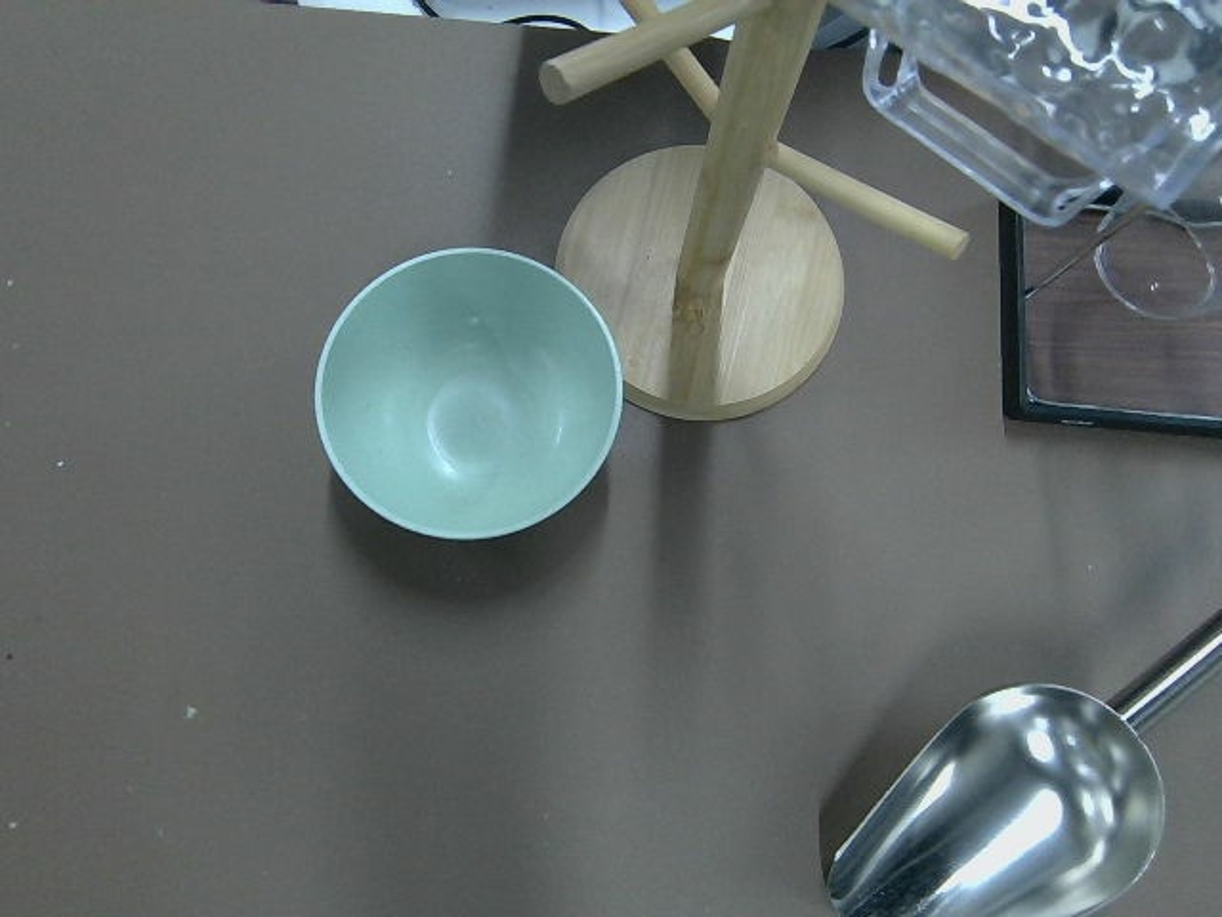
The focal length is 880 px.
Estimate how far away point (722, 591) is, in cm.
42.9
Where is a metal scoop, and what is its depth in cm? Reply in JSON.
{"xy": [1024, 812], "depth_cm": 39.4}
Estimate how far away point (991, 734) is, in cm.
39.8
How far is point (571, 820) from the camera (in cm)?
40.2
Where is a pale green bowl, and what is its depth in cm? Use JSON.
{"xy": [468, 383], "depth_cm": 43.7}
